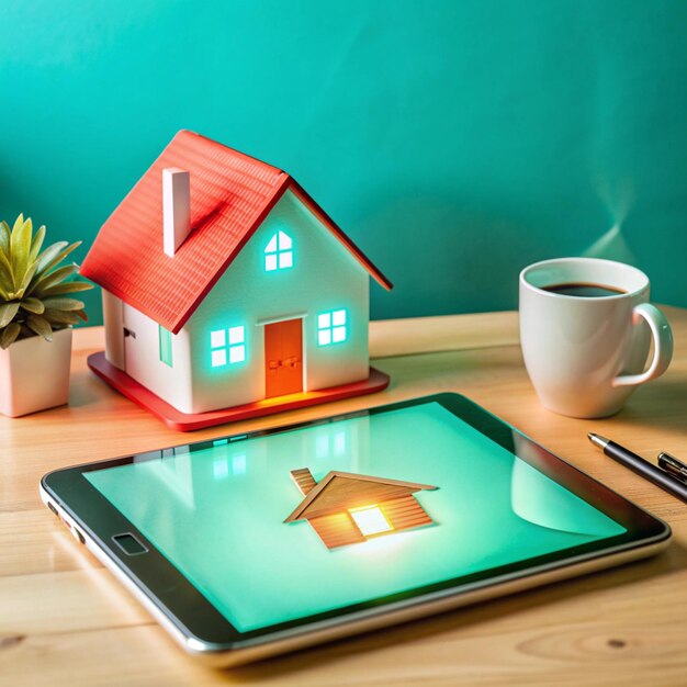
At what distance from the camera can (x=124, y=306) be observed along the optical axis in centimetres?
97

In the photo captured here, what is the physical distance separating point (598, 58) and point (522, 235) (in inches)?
9.1

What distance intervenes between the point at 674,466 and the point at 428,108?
0.54m

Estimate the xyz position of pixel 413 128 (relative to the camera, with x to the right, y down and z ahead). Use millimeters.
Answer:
(83, -255, 1188)

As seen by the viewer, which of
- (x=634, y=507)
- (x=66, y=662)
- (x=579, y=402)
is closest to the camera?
(x=66, y=662)

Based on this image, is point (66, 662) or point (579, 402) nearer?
point (66, 662)

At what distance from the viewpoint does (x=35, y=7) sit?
3.39ft

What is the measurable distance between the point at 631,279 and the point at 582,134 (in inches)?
13.3

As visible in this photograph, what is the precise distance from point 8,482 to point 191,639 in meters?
0.29

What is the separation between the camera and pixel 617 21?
47.3 inches

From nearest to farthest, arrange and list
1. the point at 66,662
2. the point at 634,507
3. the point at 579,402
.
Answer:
the point at 66,662, the point at 634,507, the point at 579,402

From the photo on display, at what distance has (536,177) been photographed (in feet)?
4.08

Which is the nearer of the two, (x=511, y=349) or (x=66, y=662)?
(x=66, y=662)

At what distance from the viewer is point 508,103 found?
47.4 inches

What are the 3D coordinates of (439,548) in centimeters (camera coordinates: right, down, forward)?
(7, 15, 71)

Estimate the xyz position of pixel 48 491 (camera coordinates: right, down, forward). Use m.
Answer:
(-0.23, 0.11, 0.77)

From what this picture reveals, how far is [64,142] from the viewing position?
1.09 meters

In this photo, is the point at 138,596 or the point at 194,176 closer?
the point at 138,596

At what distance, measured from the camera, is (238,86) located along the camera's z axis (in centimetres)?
112

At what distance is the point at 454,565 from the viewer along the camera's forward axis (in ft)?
2.26

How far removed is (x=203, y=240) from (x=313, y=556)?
33cm

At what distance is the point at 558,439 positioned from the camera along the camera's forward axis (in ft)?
3.01

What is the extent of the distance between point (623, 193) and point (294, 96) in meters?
0.45
